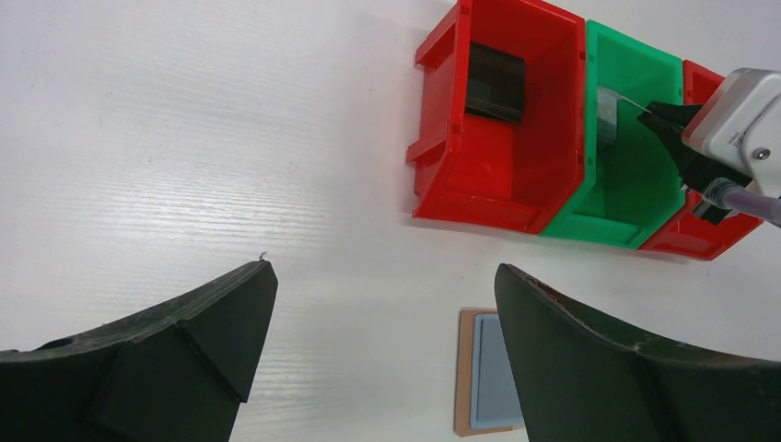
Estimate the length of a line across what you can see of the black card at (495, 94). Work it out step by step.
Actual size ≈ 6.4 cm
Edge pixels: (493, 118), (499, 50)
Size in pixels = √((499 − 493)² + (118 − 50)²) = 68 px
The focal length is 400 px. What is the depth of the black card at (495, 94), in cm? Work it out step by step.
Distance = focal length × actual size ÷ size in pixels = 400 × 6.4 ÷ 68 = 37.6 cm
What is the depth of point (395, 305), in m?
0.324
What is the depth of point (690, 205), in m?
0.355
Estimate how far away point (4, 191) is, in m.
0.236
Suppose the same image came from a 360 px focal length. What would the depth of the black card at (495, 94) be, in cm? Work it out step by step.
Distance = focal length × actual size ÷ size in pixels = 360 × 6.4 ÷ 68 = 33.9 cm
